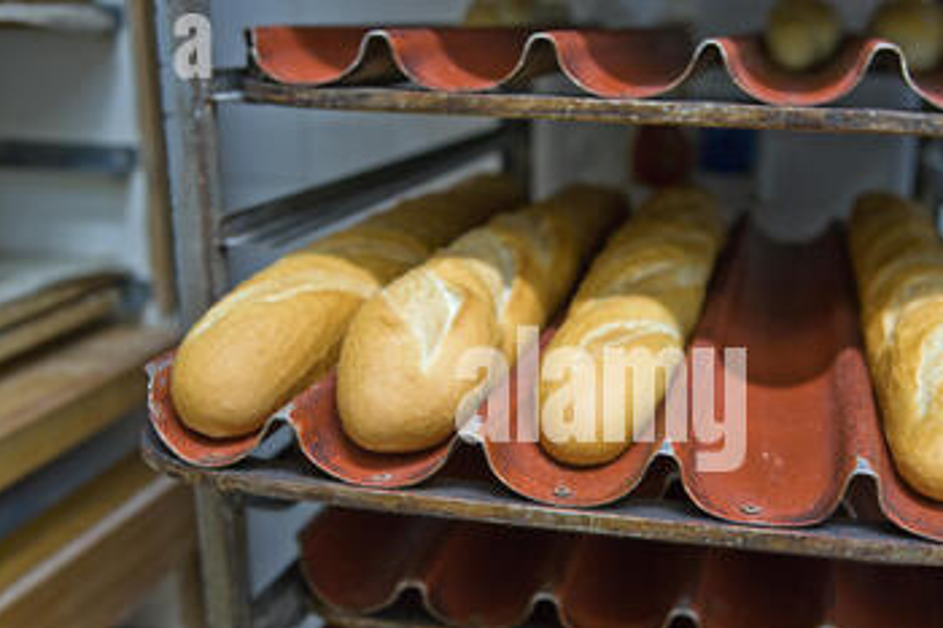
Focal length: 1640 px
[INFO] the baguette located at [311, 308] depth: 0.812 m
